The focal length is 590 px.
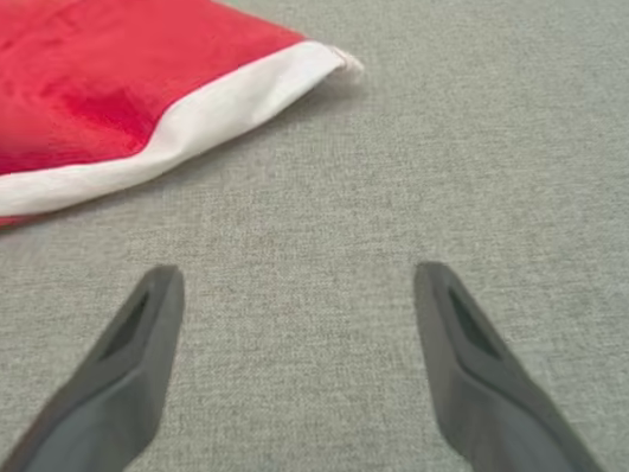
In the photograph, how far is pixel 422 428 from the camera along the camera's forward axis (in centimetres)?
14.7

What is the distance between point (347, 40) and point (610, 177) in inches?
5.25

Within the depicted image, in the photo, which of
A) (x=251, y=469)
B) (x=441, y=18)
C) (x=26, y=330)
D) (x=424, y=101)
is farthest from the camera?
(x=441, y=18)

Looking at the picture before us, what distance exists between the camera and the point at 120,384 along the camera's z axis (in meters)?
0.079

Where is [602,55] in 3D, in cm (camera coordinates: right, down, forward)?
(12.3, -7.8, 25.6)

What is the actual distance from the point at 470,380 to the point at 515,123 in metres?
0.164

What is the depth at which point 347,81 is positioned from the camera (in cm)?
25.0

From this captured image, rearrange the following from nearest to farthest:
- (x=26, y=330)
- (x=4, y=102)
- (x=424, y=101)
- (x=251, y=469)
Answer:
1. (x=251, y=469)
2. (x=26, y=330)
3. (x=4, y=102)
4. (x=424, y=101)

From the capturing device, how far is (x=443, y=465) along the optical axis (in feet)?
0.463

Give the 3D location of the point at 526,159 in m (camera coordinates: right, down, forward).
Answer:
(0.074, -0.027, 0.210)

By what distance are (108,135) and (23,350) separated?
84 mm

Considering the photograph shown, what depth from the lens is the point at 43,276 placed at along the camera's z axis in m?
0.183

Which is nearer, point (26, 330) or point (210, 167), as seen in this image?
point (26, 330)

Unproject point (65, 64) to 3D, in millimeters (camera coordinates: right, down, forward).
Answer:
(-93, -64, 211)

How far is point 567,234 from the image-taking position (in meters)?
0.186

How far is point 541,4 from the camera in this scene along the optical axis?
0.293 meters

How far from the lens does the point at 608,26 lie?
0.273 m

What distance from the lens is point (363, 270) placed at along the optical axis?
179 millimetres

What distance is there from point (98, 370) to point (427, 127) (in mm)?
172

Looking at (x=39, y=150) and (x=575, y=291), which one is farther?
(x=39, y=150)

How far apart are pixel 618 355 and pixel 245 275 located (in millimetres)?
105

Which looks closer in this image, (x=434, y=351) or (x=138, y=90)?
(x=434, y=351)

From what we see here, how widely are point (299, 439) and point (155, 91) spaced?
0.132 metres
